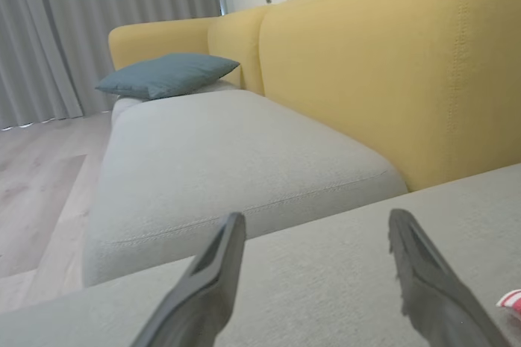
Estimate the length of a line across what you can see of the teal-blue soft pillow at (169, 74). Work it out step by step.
Physical size ≈ 64.7 cm
Edge pixels: (96, 87), (238, 63)
Size in the image = √((238 − 96)² + (87 − 63)²) = 144 px
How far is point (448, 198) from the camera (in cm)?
45.9
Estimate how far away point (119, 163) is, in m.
0.767
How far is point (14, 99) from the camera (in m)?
2.934
